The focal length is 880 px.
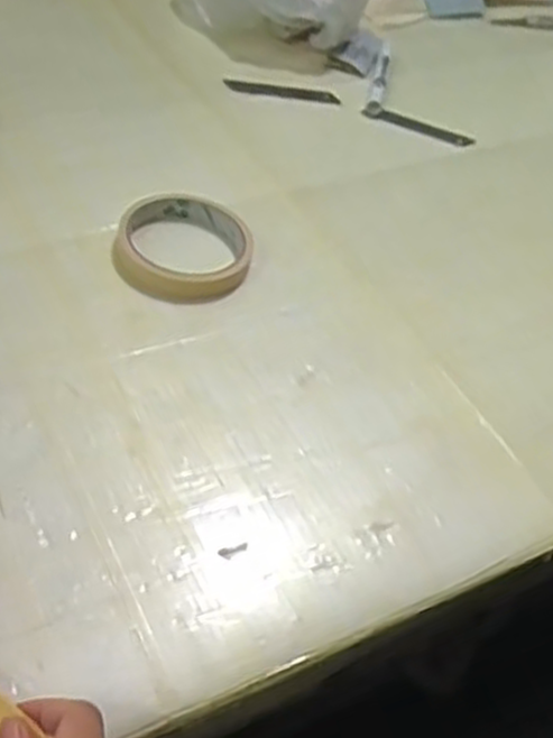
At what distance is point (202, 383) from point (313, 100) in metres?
0.384

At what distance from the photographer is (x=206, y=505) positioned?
481 millimetres

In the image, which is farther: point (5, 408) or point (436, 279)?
point (436, 279)

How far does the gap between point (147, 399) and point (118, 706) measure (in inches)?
7.41

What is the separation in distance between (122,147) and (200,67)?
12.3 centimetres

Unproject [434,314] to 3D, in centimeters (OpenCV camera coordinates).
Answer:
(11.0, -3.7, 63.7)

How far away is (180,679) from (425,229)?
0.417 meters

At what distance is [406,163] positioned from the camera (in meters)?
0.765

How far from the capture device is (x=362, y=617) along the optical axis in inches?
17.64

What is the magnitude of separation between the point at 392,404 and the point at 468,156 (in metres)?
0.304

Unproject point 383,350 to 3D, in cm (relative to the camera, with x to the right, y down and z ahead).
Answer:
(7.0, -1.2, 59.9)

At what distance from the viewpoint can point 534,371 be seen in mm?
613

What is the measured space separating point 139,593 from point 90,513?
5.3 cm

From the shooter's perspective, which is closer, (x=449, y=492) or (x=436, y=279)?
(x=449, y=492)

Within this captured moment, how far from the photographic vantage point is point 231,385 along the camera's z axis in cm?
54.6

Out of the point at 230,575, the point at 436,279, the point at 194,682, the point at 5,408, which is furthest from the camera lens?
the point at 436,279

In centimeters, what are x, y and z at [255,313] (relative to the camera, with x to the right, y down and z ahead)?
(-1.5, -3.6, 59.5)

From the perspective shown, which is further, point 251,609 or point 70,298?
point 70,298

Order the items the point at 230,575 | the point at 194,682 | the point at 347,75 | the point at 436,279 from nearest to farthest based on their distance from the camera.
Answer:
the point at 194,682
the point at 230,575
the point at 436,279
the point at 347,75

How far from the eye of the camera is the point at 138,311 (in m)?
0.580

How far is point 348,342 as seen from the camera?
596 mm

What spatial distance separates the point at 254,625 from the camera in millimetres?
437

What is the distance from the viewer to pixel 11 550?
1.424 feet
